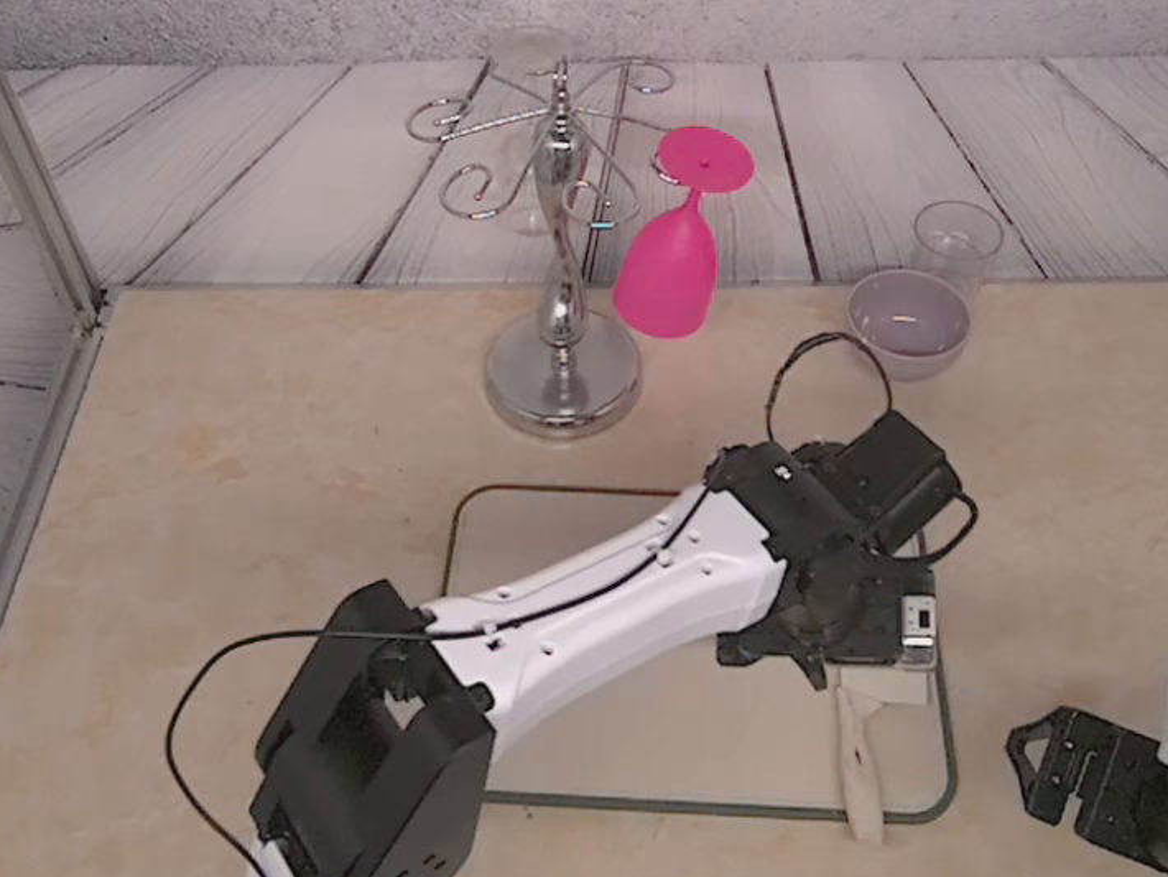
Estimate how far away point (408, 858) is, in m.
0.518
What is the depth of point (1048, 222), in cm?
121.6
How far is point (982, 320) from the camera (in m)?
1.224
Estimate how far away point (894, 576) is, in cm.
78.4
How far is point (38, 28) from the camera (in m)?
1.055
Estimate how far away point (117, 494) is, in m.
1.087
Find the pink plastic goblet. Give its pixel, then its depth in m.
(667, 285), 1.035 m
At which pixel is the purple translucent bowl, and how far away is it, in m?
(905, 323), 1.167 m
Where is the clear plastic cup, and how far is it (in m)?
(961, 237), 1.217 m
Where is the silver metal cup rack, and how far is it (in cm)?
(568, 369), 115.2 cm
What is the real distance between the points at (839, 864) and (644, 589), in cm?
41.6
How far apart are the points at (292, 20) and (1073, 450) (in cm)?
78.1
